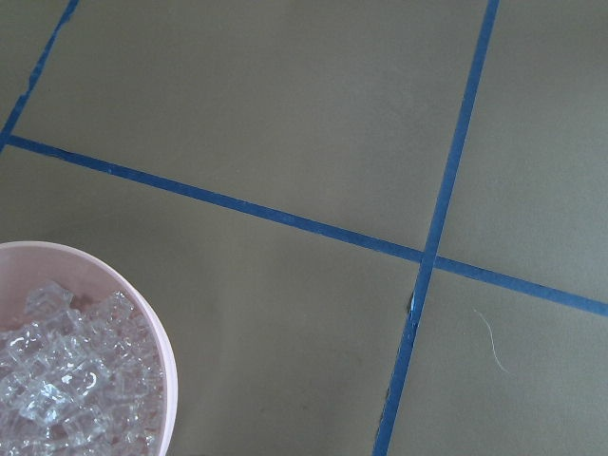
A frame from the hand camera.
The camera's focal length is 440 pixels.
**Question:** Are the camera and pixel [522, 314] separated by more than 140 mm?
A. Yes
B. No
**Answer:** A

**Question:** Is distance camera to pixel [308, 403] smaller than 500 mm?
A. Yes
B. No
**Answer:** A

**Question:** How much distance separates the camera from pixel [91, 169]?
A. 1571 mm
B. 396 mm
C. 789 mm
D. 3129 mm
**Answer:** B

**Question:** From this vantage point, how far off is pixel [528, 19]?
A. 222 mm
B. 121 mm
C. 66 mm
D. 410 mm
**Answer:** D

